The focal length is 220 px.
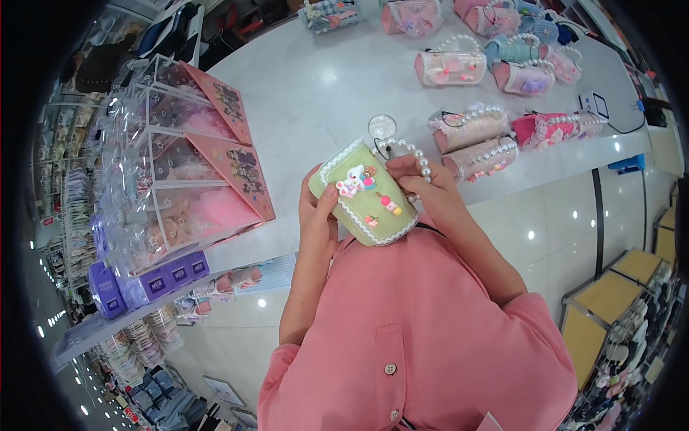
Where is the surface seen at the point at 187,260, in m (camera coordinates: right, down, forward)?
(-0.490, 0.086, 0.490)

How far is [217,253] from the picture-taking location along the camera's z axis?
57.8cm

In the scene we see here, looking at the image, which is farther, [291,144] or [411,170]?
[291,144]

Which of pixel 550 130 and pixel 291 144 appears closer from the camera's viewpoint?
pixel 550 130

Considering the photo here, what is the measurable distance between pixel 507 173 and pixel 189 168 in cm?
67.2

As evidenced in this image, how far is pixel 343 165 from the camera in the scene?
0.900 feet

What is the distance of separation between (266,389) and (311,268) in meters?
0.20

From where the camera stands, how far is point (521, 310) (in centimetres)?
24.4

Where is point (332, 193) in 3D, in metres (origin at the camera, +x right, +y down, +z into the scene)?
(-0.032, -0.048, 0.287)

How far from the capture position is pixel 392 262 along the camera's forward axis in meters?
0.30

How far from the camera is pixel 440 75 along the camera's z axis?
0.34 metres

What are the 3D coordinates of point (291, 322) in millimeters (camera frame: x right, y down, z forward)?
(-119, 168, 362)

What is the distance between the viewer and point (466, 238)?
285mm

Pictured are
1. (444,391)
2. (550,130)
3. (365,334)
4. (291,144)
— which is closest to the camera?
(444,391)

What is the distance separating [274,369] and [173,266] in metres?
0.43

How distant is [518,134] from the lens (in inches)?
14.96

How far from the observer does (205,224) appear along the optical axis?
310 millimetres

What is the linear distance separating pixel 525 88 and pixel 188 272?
100.9 centimetres

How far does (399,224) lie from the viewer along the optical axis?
0.31 m

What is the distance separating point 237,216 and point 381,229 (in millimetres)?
284

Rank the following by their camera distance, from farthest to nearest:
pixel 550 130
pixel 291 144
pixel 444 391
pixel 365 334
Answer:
pixel 291 144, pixel 550 130, pixel 365 334, pixel 444 391

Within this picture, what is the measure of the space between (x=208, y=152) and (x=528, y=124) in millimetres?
647
